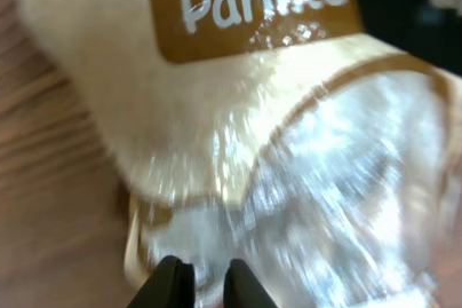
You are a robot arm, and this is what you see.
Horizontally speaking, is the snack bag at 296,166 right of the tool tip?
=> yes
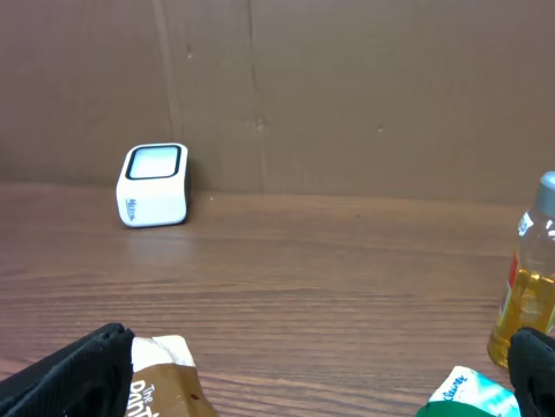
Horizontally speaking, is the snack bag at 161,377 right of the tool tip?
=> no
